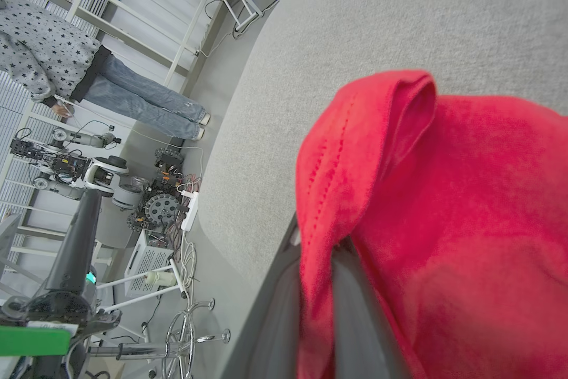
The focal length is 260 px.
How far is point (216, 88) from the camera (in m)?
2.25
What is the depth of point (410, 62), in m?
0.19
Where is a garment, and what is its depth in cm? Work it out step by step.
Location: (129, 93)
Opposite edges: (138, 120), (158, 84)
Size in the image = √((158 − 138)² + (120 − 84)²) = 41 px
True size ≈ 29.2 cm
Distance = focal length × true size / size in the image = 260 × 29.2 / 41 = 185.2 cm
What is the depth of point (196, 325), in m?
1.37
